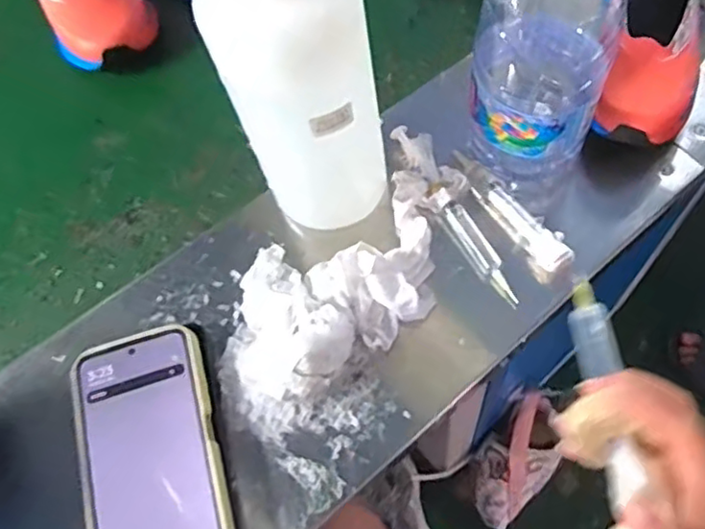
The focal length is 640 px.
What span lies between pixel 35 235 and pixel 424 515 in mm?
808

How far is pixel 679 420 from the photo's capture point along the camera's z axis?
281mm

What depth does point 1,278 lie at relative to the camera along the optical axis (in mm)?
594

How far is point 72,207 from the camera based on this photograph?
616 mm

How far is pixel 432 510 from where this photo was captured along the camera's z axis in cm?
113.4

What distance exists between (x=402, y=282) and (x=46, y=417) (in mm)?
275

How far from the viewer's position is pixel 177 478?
510mm

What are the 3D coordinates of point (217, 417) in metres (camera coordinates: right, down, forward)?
(-0.088, 0.106, 0.482)

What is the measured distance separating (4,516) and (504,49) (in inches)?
18.92

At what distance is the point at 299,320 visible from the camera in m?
0.469

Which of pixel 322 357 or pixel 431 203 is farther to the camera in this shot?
pixel 431 203

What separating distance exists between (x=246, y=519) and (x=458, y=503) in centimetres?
75.0

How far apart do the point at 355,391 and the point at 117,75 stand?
39.8 centimetres

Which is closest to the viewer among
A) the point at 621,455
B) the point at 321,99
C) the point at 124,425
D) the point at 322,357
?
the point at 621,455

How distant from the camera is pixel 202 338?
508mm

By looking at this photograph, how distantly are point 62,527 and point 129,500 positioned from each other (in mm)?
63

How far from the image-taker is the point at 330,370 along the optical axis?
0.452 meters

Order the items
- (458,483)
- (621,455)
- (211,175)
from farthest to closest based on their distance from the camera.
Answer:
(458,483), (211,175), (621,455)

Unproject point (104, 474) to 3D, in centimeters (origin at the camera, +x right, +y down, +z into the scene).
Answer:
(-16.2, 14.3, 48.9)

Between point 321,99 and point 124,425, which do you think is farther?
point 124,425

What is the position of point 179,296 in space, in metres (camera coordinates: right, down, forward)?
(-0.125, 0.023, 0.530)

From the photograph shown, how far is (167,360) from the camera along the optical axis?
1.598 feet

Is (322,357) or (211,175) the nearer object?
(322,357)
